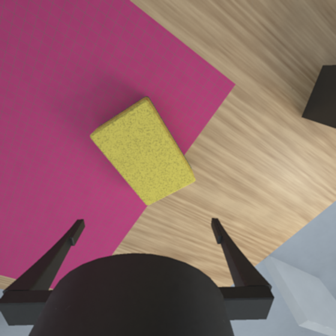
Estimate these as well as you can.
Depth to the point at (275, 285), please. No need to be exact.
71 inches
Check whether the distance from the camera to the sponge at (144, 151) is below 4.3 inches. Answer yes or no.
no
Guess how far the point at (276, 190) is from the lens. No need to be exact.
11 inches
